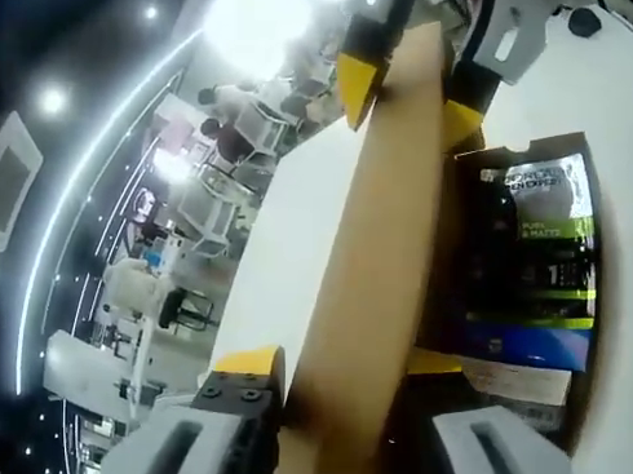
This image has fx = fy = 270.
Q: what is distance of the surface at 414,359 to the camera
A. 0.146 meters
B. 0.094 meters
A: B.
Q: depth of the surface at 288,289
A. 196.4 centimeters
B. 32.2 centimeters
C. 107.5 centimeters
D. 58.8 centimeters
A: D.
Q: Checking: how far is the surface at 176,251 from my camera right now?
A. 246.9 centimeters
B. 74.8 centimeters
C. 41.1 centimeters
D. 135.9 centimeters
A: A.
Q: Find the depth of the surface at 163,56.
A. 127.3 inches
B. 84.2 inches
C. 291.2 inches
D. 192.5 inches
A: A.
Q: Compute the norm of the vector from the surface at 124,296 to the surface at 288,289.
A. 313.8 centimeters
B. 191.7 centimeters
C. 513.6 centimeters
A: B.
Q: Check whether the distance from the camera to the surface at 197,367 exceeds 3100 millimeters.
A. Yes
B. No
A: B.
